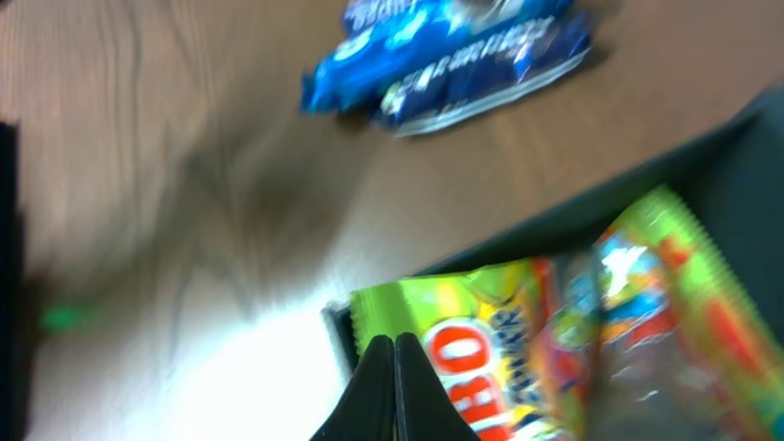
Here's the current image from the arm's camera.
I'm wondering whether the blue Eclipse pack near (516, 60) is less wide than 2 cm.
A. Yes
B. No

B

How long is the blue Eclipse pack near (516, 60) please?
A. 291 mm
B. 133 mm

B

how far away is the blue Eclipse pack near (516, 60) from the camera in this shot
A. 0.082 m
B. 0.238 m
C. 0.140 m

B

